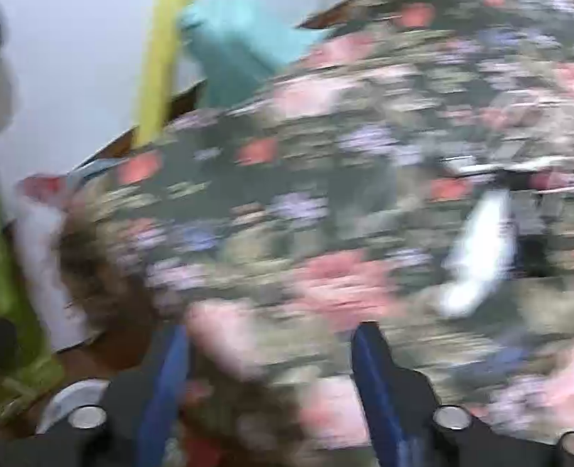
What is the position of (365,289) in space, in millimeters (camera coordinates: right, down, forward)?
(39, 28, 215)

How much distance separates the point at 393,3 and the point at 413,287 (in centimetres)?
25.6

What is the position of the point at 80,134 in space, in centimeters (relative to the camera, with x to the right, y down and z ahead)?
(-44.2, -21.2, 85.3)

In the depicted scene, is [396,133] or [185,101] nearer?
[396,133]

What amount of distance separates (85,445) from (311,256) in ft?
0.593

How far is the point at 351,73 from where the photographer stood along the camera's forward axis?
288 millimetres

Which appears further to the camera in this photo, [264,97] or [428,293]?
[264,97]

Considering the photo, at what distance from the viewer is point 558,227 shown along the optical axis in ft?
0.693

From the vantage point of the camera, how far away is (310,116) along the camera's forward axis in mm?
271

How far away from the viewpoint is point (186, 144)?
29.7cm

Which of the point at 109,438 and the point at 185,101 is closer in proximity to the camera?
the point at 109,438

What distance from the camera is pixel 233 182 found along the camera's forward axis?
0.275 meters

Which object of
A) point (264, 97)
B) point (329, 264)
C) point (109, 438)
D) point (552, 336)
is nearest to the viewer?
point (109, 438)

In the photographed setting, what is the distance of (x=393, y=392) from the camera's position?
8.8 cm

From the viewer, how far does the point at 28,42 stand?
2.118 ft

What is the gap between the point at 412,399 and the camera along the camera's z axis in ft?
0.281

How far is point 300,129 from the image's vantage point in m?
0.271

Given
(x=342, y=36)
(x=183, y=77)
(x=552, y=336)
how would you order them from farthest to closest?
1. (x=183, y=77)
2. (x=342, y=36)
3. (x=552, y=336)

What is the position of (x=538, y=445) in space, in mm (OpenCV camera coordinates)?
(51, 43, 71)

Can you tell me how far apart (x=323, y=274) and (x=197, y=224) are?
0.083 meters

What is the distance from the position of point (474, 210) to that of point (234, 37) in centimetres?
54.1

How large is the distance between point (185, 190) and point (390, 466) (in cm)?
23.1

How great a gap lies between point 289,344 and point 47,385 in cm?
73.1
